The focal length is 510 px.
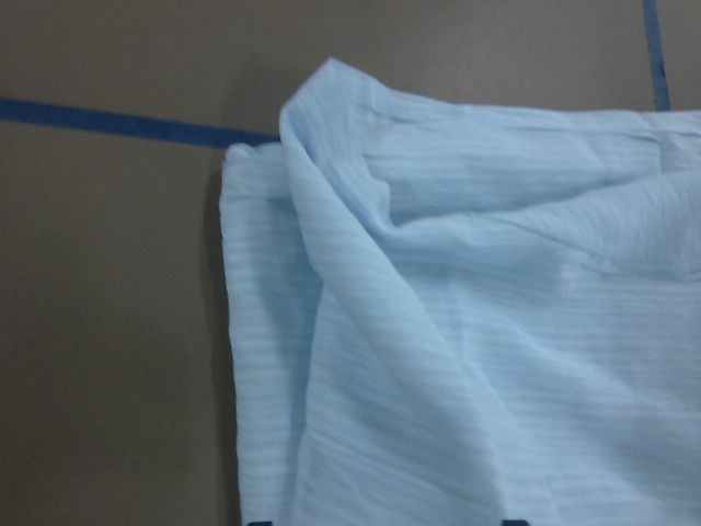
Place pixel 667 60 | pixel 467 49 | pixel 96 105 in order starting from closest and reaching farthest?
pixel 96 105 < pixel 467 49 < pixel 667 60

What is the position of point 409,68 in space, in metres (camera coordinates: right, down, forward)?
(0.028, -0.096, 0.248)

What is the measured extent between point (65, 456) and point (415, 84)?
8.49 inches

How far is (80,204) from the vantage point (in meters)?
0.200

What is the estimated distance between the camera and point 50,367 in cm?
18.7

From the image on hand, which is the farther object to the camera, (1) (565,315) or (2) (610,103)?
(2) (610,103)

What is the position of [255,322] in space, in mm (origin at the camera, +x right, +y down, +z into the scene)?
(-37, 22, 196)

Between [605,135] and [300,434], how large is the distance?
0.204m

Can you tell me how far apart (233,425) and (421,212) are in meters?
0.114

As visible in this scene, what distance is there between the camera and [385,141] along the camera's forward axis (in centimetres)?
21.8

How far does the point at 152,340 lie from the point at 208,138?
8.6 centimetres

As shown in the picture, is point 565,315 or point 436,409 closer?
point 436,409

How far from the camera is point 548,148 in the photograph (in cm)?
23.6

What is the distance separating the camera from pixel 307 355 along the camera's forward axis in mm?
197

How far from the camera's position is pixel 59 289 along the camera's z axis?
19.2 cm

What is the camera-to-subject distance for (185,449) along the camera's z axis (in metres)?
0.191

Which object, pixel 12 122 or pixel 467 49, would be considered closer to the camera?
pixel 12 122

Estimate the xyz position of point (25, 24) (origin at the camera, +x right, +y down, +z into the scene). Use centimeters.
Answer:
(-13.4, -10.0, 20.9)

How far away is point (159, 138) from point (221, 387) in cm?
10.5

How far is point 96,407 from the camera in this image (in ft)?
0.615

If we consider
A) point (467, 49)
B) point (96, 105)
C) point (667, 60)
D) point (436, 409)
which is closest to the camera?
point (436, 409)

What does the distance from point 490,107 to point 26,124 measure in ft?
0.653

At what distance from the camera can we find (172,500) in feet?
0.613
